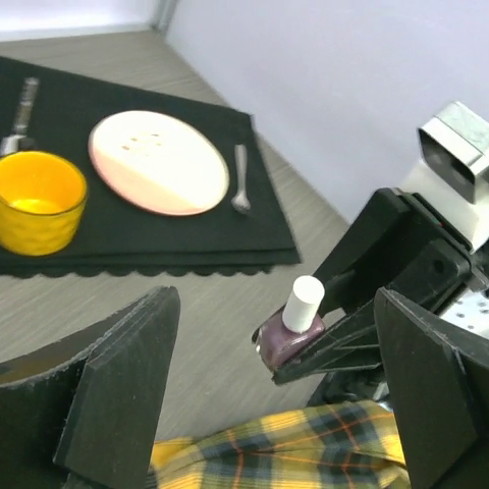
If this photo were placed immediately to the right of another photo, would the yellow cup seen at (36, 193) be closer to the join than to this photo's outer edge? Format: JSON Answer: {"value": "yes"}
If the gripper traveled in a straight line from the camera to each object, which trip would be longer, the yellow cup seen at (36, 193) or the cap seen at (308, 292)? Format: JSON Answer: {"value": "the yellow cup"}
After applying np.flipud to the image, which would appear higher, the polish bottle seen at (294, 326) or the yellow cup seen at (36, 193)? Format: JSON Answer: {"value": "the polish bottle"}
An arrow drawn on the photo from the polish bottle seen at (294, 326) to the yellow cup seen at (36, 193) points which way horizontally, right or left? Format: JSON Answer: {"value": "left"}
